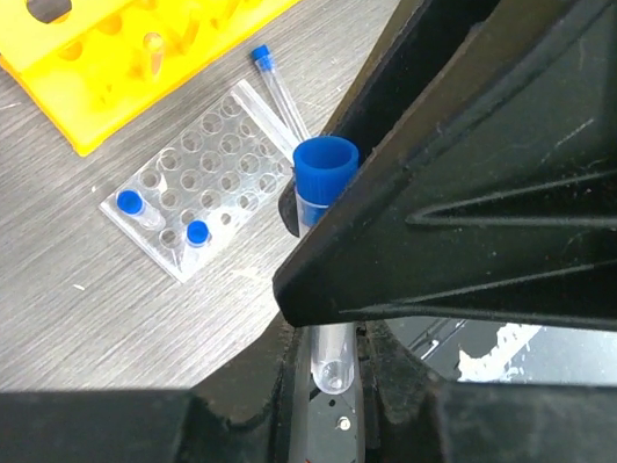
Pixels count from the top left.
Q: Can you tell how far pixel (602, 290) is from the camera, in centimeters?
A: Depth: 9.0 cm.
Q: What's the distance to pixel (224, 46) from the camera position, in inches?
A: Maybe 14.8 in.
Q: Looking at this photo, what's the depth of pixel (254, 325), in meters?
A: That's 0.401 m.
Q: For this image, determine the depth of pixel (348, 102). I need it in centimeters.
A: Roughly 10.9 cm.
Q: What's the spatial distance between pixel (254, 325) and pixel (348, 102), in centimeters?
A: About 31.3 cm apart.
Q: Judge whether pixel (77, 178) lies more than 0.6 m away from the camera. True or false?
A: false
